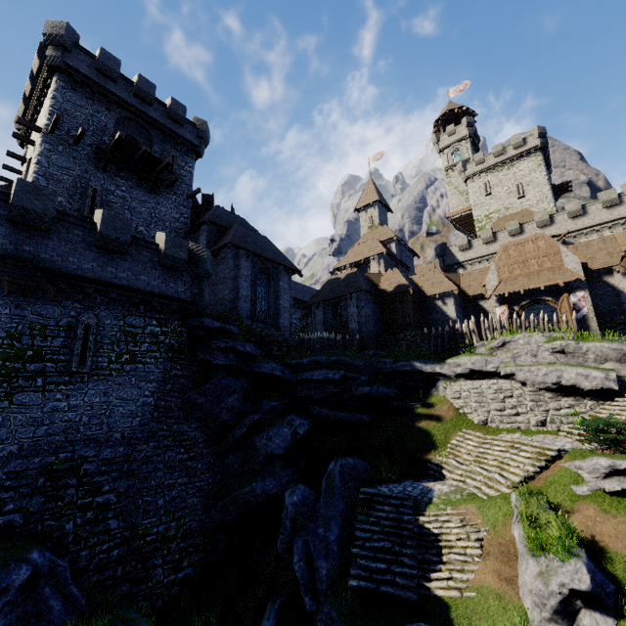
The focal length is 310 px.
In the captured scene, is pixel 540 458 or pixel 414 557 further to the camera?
pixel 540 458

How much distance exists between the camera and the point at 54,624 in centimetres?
1011

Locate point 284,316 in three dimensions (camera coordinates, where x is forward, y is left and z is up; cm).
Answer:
(2380, 219, -26)

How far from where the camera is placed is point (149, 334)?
53.3 ft

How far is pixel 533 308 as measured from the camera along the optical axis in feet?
122

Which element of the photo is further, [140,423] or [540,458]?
[140,423]

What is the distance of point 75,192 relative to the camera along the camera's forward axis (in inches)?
782

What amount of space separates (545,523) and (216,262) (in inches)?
845

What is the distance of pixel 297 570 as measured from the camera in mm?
11875

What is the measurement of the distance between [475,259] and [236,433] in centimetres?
3874

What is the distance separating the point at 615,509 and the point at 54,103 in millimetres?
34013

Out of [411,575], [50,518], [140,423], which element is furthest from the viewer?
[140,423]

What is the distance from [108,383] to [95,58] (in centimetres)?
2319

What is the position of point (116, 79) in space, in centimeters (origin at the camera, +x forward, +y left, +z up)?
(2259, 1416, 1684)

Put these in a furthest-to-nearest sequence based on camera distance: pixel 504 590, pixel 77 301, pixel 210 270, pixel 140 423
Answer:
pixel 210 270 > pixel 140 423 > pixel 77 301 > pixel 504 590

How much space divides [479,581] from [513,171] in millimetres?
52751

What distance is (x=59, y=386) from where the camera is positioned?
13.0 meters

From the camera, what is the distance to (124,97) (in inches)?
909

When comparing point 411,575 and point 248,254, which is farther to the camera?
point 248,254

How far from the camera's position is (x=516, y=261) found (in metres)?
26.0

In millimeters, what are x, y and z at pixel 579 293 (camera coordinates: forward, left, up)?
(22906, -19506, 1396)

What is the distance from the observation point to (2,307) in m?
12.2

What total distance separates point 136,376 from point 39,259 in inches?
253
